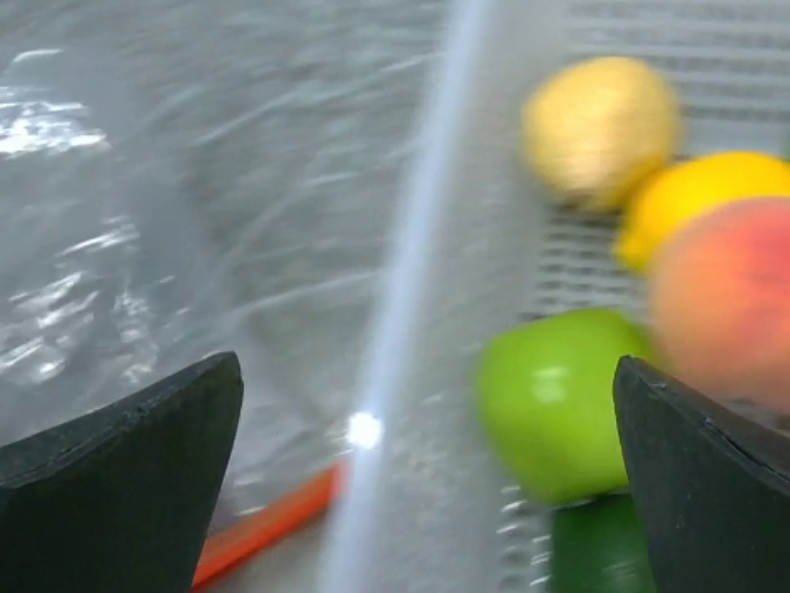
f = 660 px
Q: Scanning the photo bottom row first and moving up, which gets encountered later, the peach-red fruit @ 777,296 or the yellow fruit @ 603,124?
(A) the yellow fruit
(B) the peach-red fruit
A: A
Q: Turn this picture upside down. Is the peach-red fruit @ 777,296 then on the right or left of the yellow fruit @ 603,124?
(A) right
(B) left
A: B
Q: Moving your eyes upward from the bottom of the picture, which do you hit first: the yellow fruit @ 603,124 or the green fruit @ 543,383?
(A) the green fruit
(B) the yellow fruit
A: A
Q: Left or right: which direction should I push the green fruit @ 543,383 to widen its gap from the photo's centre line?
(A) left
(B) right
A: B
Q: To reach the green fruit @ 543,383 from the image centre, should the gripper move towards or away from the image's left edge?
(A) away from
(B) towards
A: A
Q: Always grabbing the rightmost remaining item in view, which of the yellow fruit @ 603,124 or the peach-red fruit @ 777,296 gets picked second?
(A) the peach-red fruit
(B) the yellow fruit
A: B
